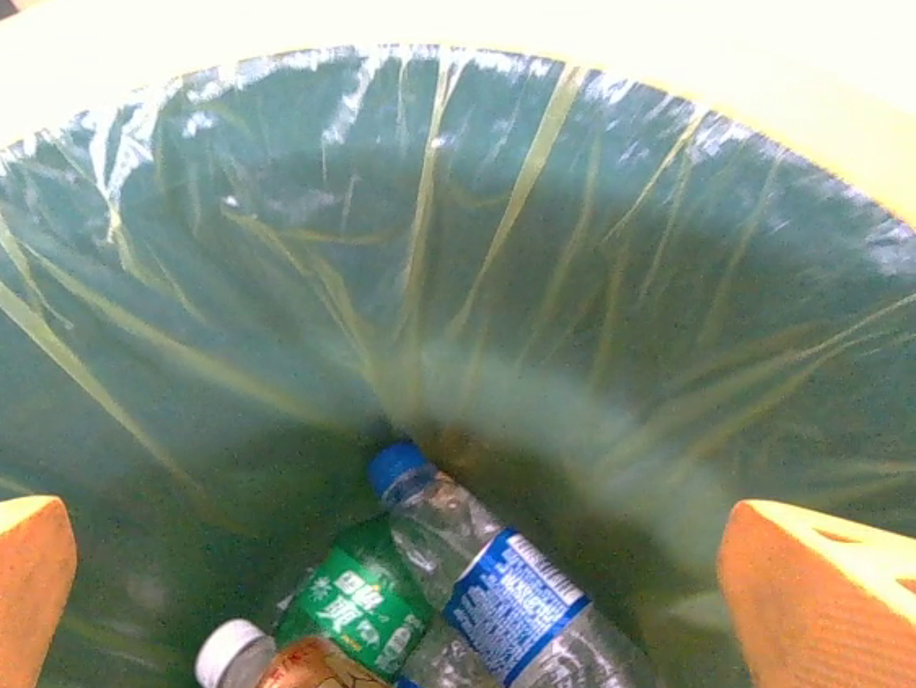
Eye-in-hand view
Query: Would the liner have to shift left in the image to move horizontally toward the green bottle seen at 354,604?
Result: yes
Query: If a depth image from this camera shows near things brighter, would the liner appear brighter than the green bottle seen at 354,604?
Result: yes
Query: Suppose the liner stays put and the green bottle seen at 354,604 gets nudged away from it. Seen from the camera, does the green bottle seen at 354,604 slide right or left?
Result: left
